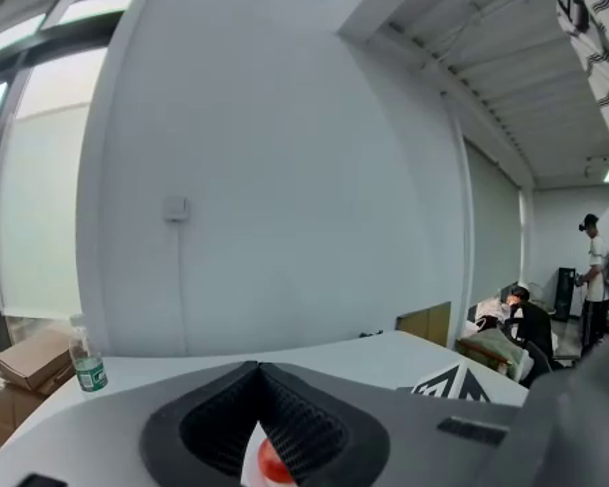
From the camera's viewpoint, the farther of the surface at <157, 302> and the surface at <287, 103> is the surface at <287, 103>.
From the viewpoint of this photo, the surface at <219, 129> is 66.8 centimetres away.
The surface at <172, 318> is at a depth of 57.3 centimetres.
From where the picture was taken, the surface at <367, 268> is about 96.2 centimetres away.
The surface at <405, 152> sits 113.2 centimetres from the camera.
